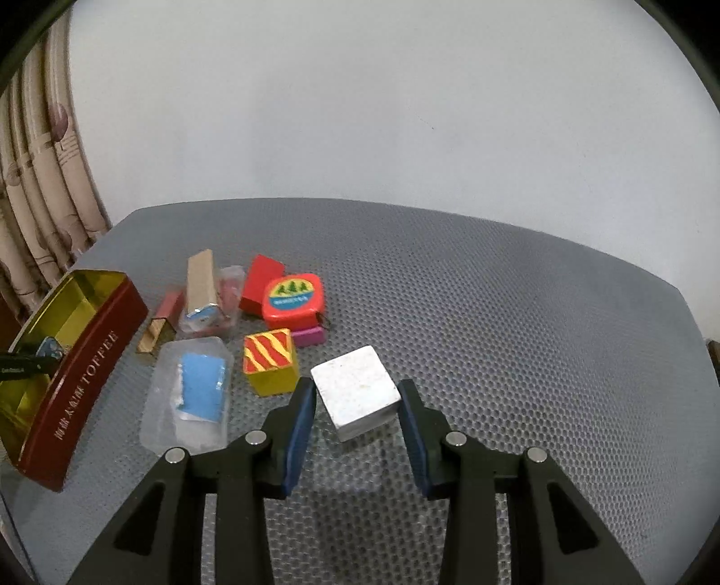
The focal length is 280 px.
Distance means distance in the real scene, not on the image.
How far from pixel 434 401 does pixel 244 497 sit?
15.0 centimetres

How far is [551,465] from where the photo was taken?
56 mm

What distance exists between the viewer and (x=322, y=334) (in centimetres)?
22.0

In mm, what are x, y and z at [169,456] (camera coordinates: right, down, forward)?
(-58, 46, 58)

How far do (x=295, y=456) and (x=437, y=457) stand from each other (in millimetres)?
44

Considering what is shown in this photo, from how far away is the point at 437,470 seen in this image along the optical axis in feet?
0.224

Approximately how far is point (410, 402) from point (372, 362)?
0.097 ft

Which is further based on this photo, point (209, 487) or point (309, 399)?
point (309, 399)

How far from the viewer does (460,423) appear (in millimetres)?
165

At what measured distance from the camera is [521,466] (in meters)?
0.062

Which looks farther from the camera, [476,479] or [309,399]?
[309,399]

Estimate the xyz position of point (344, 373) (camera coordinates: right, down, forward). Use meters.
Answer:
(-0.008, 0.032, 0.122)

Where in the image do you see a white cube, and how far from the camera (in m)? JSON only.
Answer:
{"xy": [356, 396], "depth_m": 0.114}

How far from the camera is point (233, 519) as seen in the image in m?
0.043

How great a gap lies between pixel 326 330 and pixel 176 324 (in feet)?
0.543

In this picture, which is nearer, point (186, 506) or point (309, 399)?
point (186, 506)

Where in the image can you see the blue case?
[47,349]

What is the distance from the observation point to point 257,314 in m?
0.244

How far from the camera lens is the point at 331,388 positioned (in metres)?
0.117
